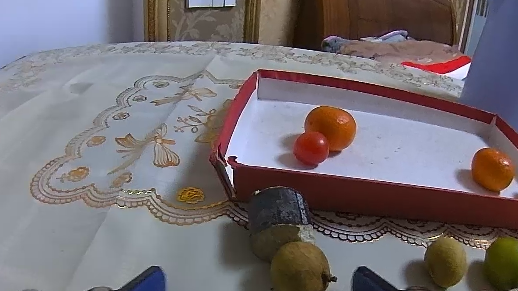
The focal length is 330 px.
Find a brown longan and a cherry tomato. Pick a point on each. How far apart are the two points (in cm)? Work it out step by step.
Brown longan: at (300, 271), depth ≈ 14.7 cm
Cherry tomato: at (310, 147), depth ≈ 24.5 cm
Difference across the image ≈ 7.3 cm
Depth difference = 24.5 - 14.7 = 9.8 cm
Distance = sqrt(difference across the image^2 + depth difference^2) = sqrt(7.3^2 + 9.8^2) = 12.2 cm
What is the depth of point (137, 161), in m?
0.238
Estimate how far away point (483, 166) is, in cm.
24.5
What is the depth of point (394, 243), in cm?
19.5
